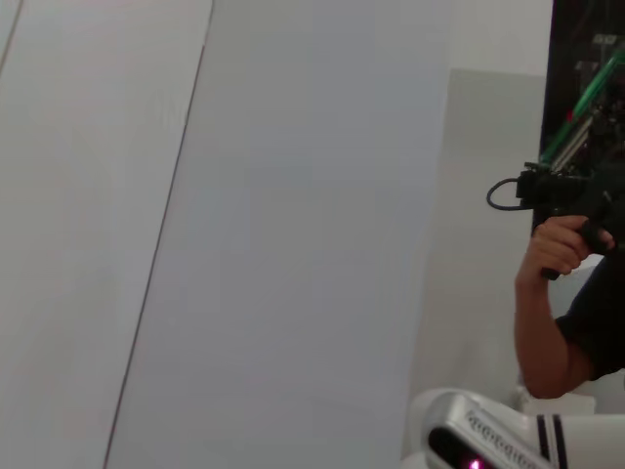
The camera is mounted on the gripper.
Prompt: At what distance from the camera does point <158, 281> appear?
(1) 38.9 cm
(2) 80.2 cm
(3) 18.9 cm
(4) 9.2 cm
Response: (2) 80.2 cm

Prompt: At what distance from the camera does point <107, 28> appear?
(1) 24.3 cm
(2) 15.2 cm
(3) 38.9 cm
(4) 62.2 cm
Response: (4) 62.2 cm

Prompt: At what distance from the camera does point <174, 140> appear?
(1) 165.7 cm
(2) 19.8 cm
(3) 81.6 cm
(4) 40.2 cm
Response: (3) 81.6 cm

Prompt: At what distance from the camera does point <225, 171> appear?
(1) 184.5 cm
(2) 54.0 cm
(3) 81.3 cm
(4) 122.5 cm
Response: (3) 81.3 cm

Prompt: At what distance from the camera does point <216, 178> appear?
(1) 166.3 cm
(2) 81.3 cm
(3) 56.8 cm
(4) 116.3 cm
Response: (2) 81.3 cm

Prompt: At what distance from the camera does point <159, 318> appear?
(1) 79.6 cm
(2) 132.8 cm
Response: (1) 79.6 cm

